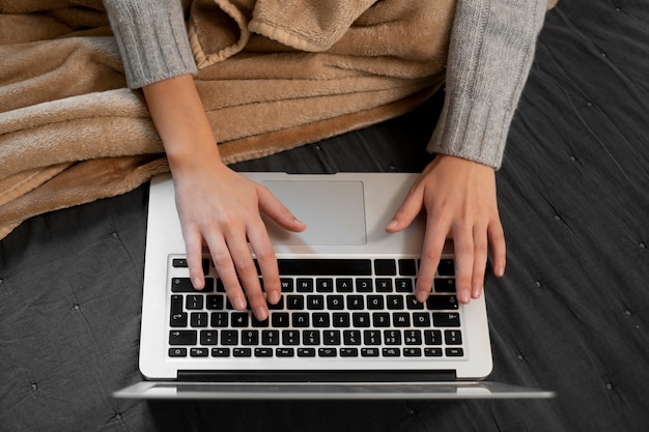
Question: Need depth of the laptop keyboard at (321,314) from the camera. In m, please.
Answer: 0.907

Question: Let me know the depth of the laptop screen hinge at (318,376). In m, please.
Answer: 0.888

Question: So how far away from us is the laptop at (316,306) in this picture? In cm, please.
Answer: 91.1

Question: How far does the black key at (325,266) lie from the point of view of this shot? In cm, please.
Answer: 92.6

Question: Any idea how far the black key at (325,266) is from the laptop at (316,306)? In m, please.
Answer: 0.040

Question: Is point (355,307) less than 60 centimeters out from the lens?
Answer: No

